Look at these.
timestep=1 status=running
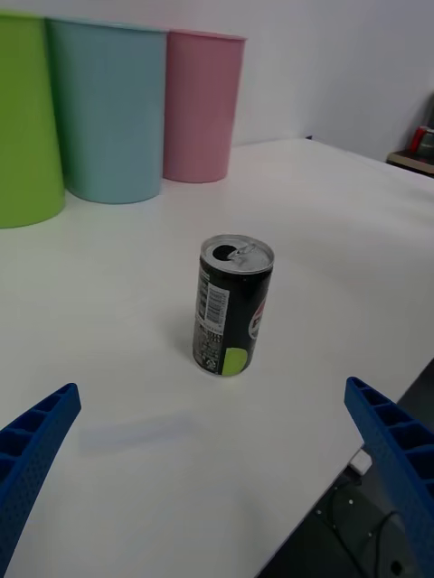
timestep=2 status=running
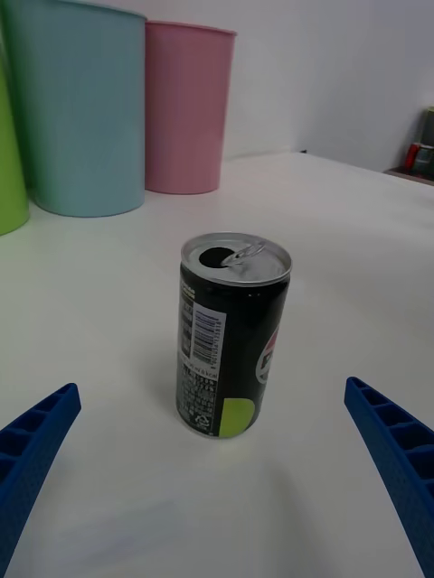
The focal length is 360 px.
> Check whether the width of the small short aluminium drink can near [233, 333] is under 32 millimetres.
Nope.
